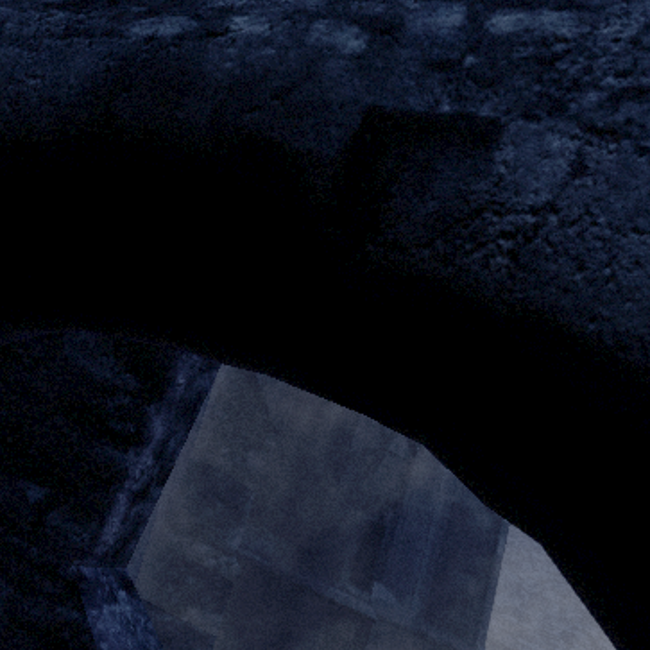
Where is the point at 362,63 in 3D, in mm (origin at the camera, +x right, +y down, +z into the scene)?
(49, -364, 773)

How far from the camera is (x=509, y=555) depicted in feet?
88.3

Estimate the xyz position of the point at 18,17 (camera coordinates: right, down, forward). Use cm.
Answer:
(-55, -55, 93)

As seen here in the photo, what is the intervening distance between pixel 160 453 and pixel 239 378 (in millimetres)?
6497

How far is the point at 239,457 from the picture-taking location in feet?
28.3

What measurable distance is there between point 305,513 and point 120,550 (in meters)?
8.69

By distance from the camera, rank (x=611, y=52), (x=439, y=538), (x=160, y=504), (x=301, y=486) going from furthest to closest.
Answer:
(x=439, y=538) → (x=301, y=486) → (x=160, y=504) → (x=611, y=52)

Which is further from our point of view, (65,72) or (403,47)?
(65,72)

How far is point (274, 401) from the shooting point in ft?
37.6

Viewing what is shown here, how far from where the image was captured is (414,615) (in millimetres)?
11281

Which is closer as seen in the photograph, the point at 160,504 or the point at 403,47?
the point at 403,47

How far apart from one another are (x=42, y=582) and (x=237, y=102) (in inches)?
73.3

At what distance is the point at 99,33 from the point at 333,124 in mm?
473

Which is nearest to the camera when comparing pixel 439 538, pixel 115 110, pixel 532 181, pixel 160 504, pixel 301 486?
pixel 532 181

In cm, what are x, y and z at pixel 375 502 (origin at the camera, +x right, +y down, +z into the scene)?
(71, 275, 952)

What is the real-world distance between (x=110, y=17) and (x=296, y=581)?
10.1 meters

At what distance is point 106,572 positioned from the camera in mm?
2257

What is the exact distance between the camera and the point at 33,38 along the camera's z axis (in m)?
0.89

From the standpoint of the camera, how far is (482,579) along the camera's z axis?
11337 millimetres

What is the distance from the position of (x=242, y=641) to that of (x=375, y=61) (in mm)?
10246

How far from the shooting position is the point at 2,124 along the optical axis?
2.65 ft

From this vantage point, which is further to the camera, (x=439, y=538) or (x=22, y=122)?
(x=439, y=538)

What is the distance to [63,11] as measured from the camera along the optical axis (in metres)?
0.92
